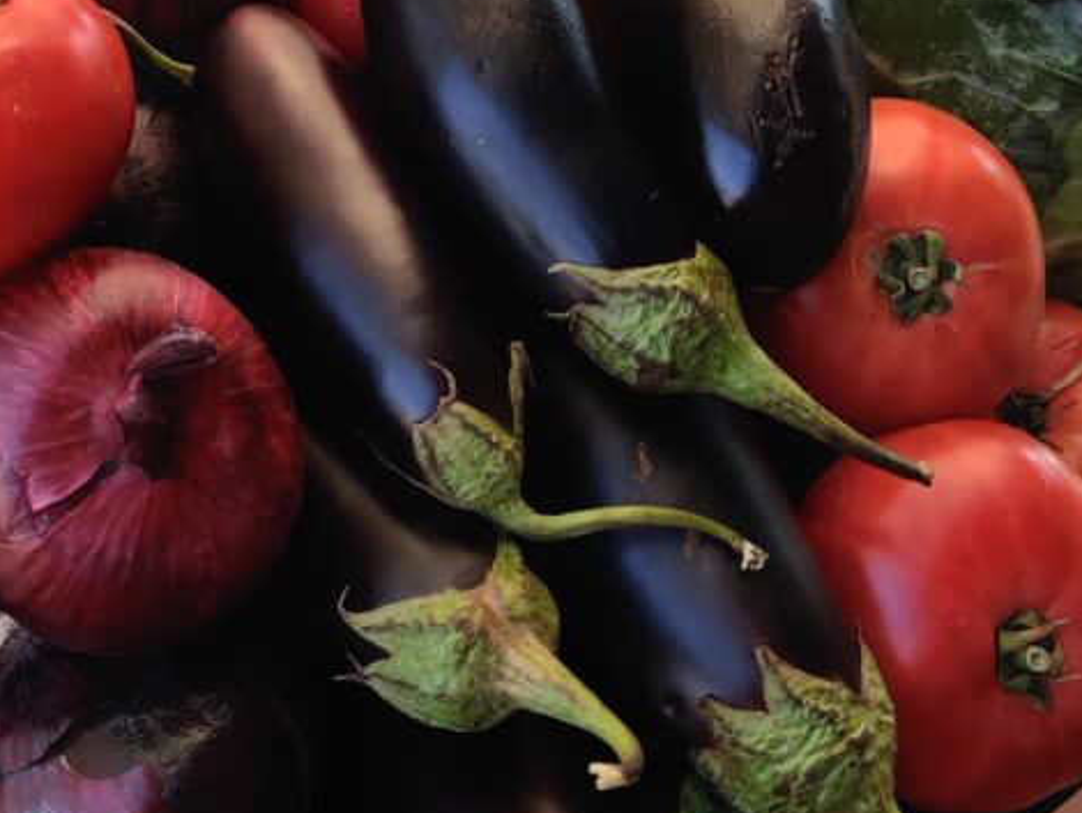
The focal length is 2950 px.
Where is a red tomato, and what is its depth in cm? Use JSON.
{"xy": [986, 613], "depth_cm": 65.4}
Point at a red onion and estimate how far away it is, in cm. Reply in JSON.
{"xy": [113, 450], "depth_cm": 61.0}
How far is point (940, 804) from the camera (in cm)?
66.5
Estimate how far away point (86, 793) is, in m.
0.625
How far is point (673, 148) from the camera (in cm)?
65.9
